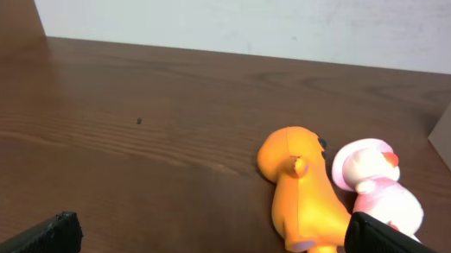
From the end effector fingertips to the orange toy seen at <311, 217> it is one hundred fifty-seven millimetres.
